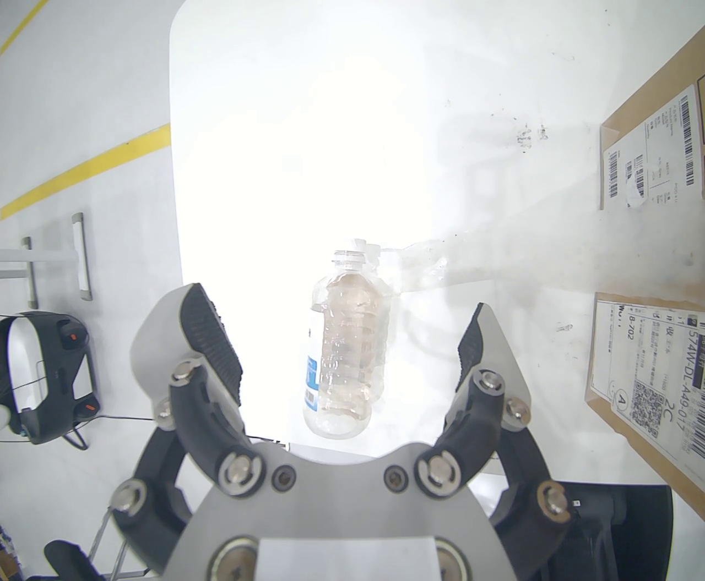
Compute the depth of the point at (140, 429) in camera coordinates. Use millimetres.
I'd say 1329 mm.

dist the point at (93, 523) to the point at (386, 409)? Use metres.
Straight line: 2.632 m.

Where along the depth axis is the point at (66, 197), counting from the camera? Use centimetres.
Close to 138.1 cm.

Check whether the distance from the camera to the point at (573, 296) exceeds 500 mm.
No

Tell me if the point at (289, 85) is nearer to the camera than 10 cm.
No

